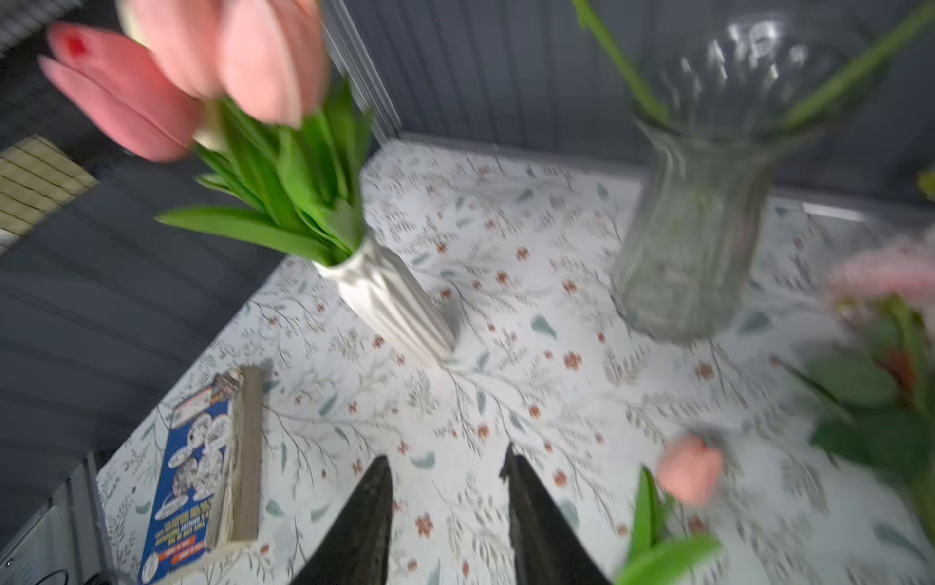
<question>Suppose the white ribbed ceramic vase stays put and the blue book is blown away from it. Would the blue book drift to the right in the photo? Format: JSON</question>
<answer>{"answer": "no"}</answer>
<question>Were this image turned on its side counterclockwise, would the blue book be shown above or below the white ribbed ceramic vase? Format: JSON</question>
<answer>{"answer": "below"}</answer>
